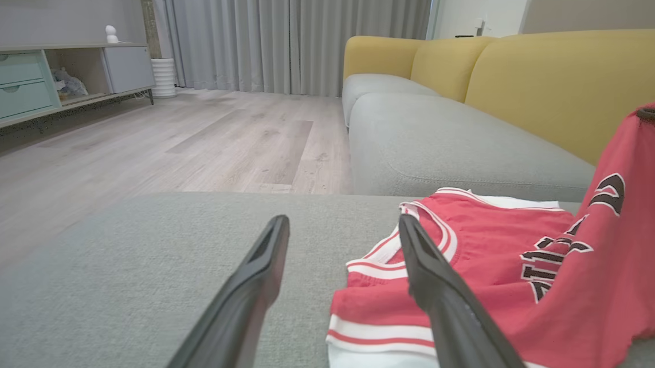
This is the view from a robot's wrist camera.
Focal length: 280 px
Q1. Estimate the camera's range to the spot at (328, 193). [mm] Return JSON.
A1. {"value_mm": 1178}

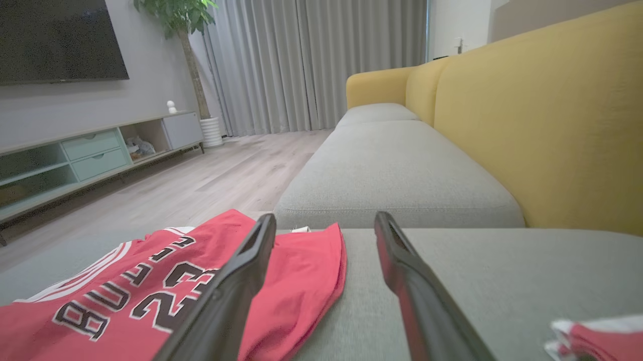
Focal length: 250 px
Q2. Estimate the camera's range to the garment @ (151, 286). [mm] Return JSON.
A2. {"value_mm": 294}

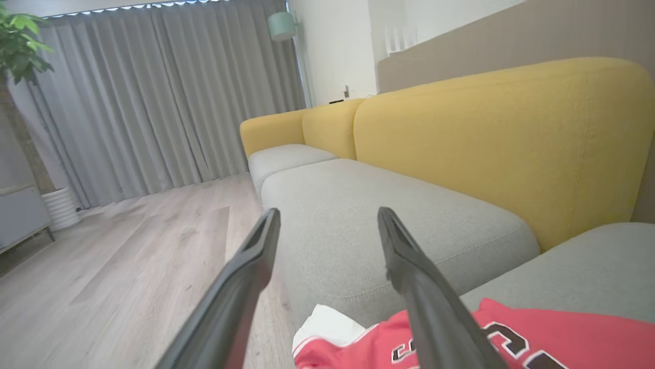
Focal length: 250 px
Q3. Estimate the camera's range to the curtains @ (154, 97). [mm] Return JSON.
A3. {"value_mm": 2765}

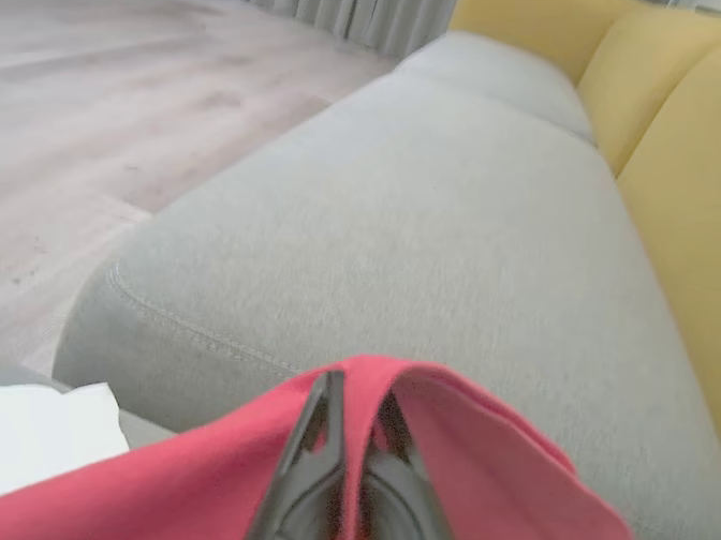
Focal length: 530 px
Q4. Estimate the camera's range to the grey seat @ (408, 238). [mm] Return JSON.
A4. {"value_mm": 515}

